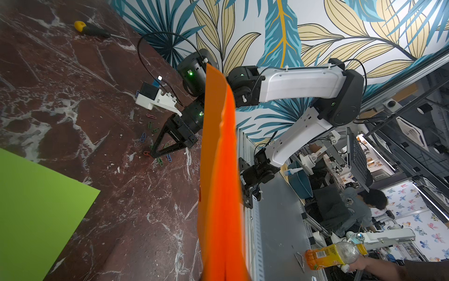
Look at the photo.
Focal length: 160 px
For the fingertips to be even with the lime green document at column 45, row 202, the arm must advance 9.5 cm.
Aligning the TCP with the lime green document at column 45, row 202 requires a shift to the left.
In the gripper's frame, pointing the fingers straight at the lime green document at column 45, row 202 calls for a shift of 24.6 cm left and 8.2 cm down.
